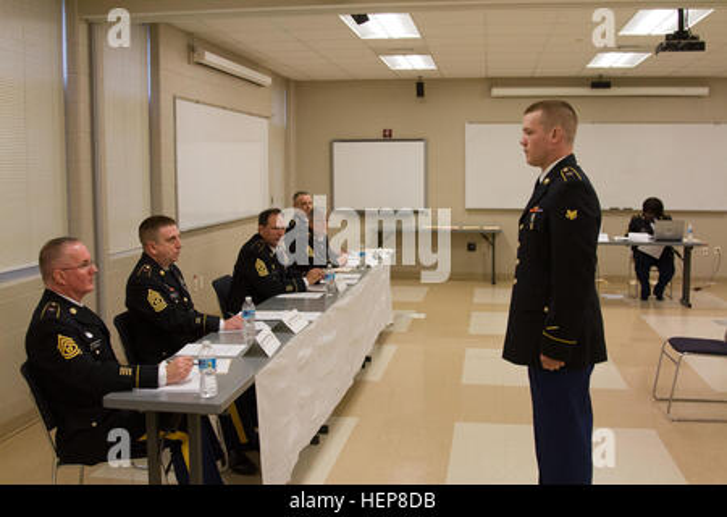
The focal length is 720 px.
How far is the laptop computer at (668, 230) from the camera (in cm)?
794.5
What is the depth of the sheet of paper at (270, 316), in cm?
393.6
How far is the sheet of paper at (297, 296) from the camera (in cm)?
465.6
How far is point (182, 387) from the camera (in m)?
2.689
